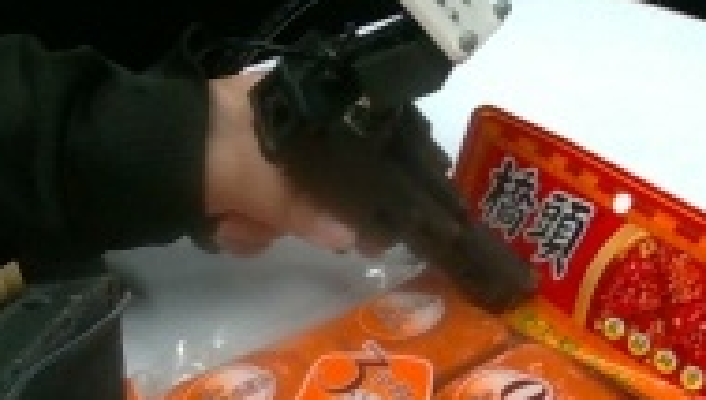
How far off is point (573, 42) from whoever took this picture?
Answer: The camera's distance to point (573, 42) comes out to 23.8 inches.
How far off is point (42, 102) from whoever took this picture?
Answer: The camera's distance to point (42, 102) comes out to 12.6 inches.
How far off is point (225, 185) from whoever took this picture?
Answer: The camera's distance to point (225, 185) comes out to 13.0 inches.
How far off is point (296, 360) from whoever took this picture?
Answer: The camera's distance to point (296, 360) comes out to 13.7 inches.
